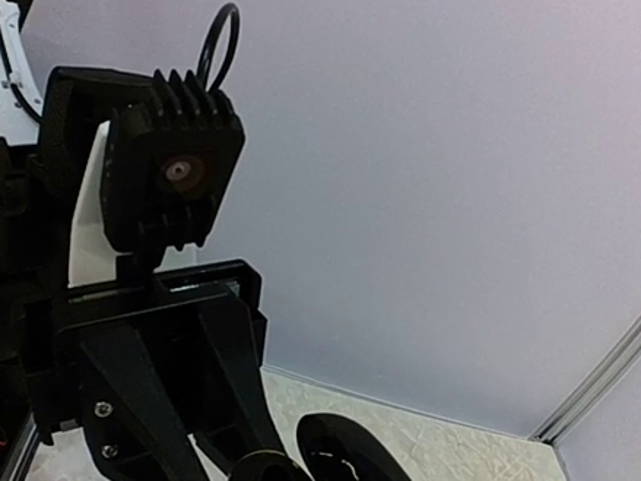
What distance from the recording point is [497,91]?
49.5 cm

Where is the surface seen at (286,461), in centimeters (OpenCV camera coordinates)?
(-0.9, 5.7, 12.1)

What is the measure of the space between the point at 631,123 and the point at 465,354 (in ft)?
1.26

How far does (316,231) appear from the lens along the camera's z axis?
22.41 inches

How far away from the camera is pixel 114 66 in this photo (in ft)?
1.55

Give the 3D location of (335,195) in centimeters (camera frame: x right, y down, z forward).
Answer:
(1.6, -5.0, 54.8)

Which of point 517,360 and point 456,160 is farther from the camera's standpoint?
point 517,360

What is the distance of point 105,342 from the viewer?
14.6 centimetres

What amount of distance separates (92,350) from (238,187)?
1.345ft

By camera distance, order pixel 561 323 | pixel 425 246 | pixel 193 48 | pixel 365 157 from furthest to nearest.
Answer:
1. pixel 561 323
2. pixel 425 246
3. pixel 365 157
4. pixel 193 48

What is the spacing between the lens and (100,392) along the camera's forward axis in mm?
142

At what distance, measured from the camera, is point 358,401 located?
0.61 meters

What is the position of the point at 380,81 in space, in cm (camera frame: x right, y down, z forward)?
(6.0, -16.3, 49.0)

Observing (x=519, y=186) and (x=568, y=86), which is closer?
(x=568, y=86)

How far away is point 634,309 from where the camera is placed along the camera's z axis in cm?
63.9

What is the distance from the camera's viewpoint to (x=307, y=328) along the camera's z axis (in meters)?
0.63

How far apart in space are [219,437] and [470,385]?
0.60m

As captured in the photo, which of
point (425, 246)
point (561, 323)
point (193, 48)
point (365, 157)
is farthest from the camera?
point (561, 323)

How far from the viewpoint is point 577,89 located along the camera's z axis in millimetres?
491

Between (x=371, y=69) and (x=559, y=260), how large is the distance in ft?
1.13

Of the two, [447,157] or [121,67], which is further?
[447,157]

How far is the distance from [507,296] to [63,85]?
1.875 ft

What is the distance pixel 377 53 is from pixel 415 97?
6.1 cm
